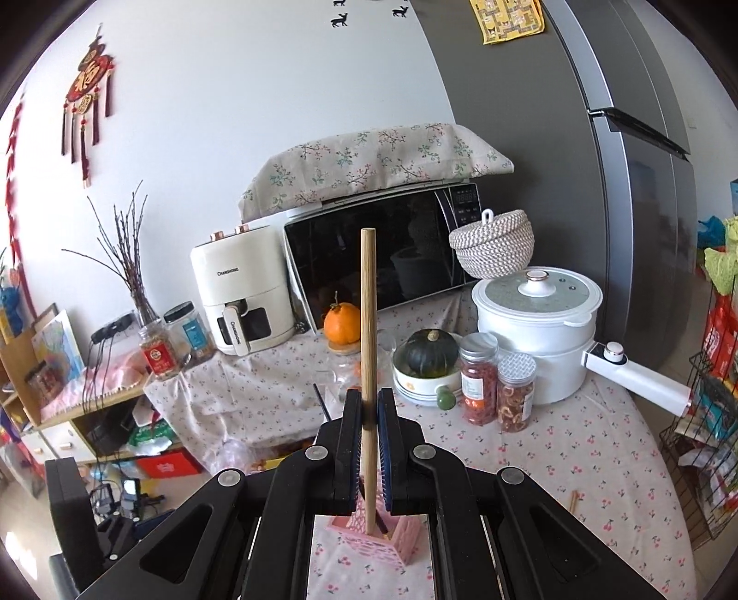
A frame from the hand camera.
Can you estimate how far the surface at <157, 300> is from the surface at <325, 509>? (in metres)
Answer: 1.013m
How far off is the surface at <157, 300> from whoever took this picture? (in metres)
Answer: 0.765m
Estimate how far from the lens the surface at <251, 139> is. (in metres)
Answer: 0.676m
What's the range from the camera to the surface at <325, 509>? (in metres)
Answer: 0.060m
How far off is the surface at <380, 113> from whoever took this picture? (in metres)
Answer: 0.731m
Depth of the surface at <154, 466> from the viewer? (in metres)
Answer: 0.744m
